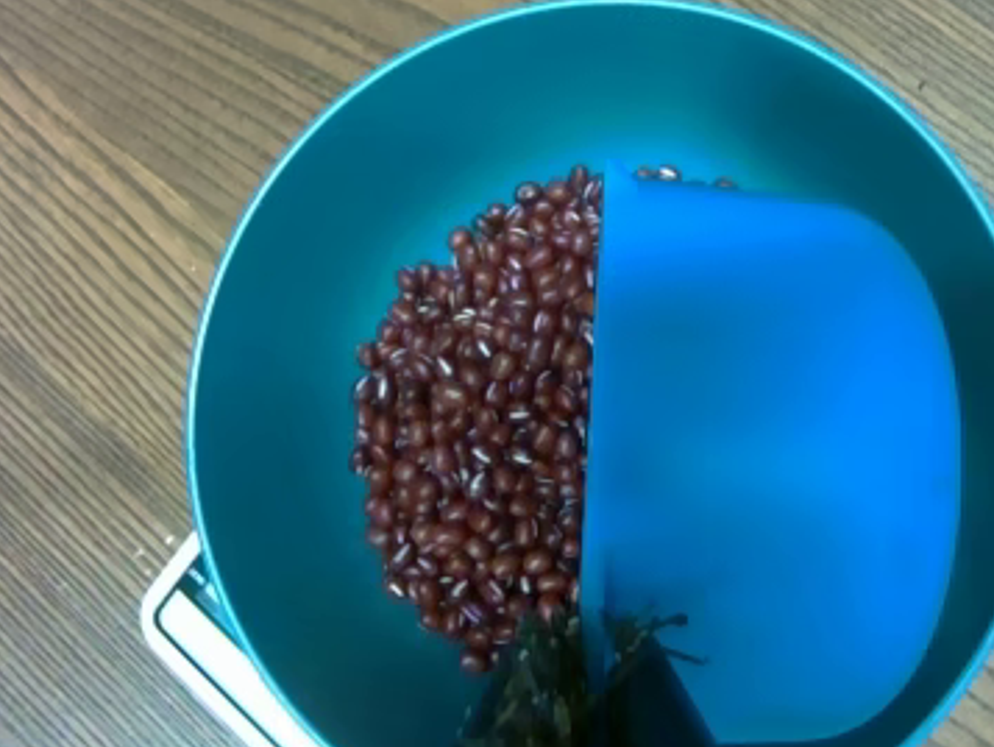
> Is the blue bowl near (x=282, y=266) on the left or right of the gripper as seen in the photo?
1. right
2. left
2
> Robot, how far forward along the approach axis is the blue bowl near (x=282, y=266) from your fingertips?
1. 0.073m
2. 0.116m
2
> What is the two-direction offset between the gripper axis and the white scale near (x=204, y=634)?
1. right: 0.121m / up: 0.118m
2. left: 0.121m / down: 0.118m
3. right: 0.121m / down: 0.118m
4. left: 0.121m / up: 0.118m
2
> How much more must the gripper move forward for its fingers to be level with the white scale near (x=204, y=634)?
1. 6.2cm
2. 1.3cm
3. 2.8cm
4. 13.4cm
4
